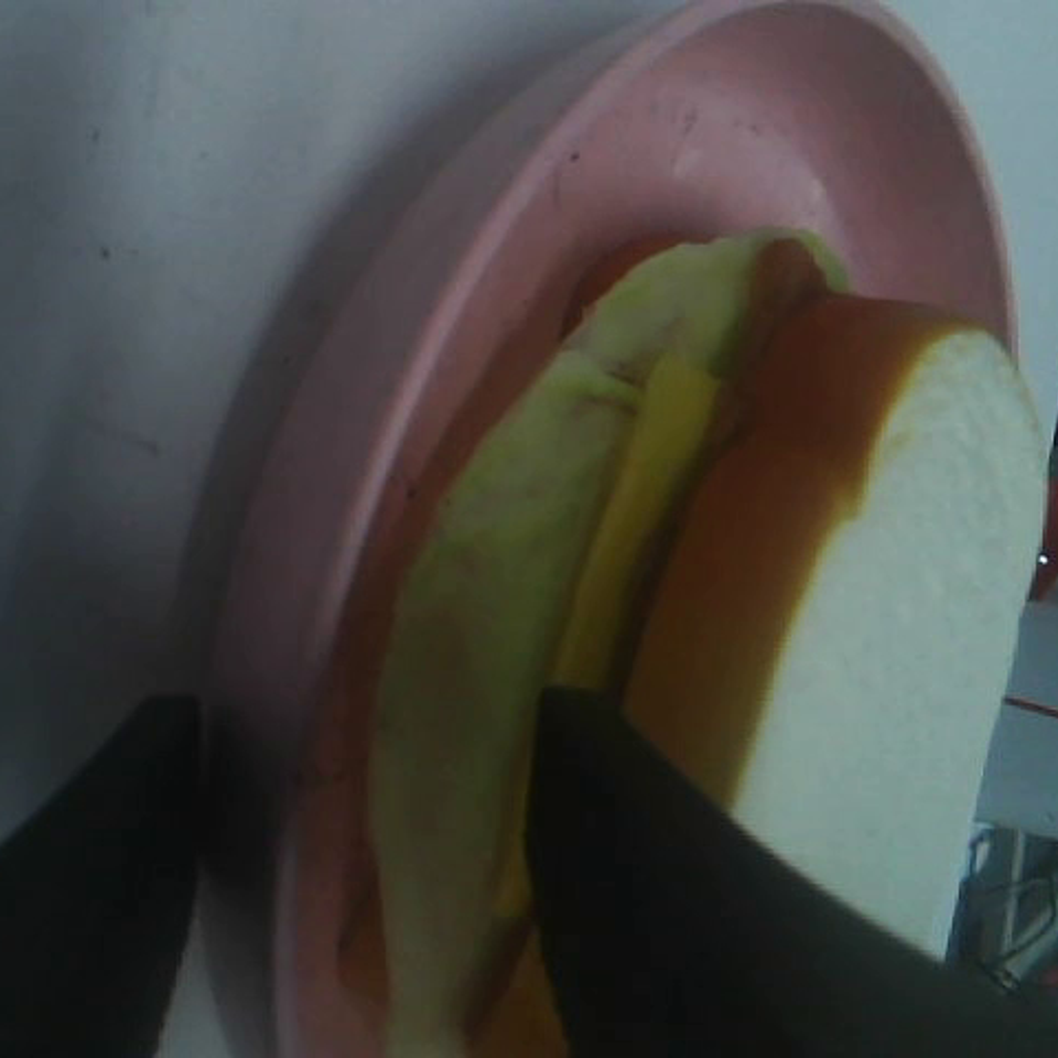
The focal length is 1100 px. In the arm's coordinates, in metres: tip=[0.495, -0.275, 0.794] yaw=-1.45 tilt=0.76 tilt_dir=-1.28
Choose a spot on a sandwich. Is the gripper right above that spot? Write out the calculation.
Sandwich: pixel (699, 664)
Going straight down, the gripper lands at: (189, 678)
Error right in the image: about 0.047 m
Error up in the image: about 0.002 m
Image right, in the arm's axes = (cos(yaw), sin(yaw)) = (cos(-1.45), sin(-1.45)) = (0.121, -0.993)
Image up, in the arm's axes = (-sin(yaw), cos(yaw)) = (0.993, 0.121)
Move = error right * image right + error up * image up = 0.047 * (0.121, -0.993) + 0.002 * (0.993, 0.121) = (0.008, -0.046) m
New position = tip + move = (0.495, -0.275) + (0.008, -0.046) = (0.503, -0.321) m
Distance to move = sqrt(0.008^2 + (-0.046)^2) = 0.047 m
Lined up (within 0.02 m)? 0.047 >= 0.02, so no
